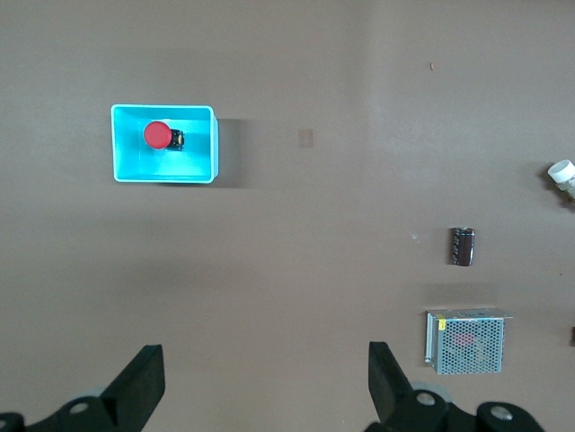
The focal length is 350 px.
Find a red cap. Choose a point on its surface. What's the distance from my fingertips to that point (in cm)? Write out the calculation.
Where the fingertips would meet: at (268, 351), depth ≈ 16.4 cm
Red cap: at (156, 132), depth ≈ 48.5 cm
Forward = object depth − fingertip depth = 48.5 − 16.4 = 32.1 cm
Right of the fingertips ≈ -17.6 cm
Down from the fingertips ≈ -18.4 cm
Straight-line distance = √(forward² + right² + down²) = √(32.1² + (-17.6)² + (-18.4)²) = 41.0 cm
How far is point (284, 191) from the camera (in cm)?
57.6
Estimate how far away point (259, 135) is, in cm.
56.4
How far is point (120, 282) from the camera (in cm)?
59.3
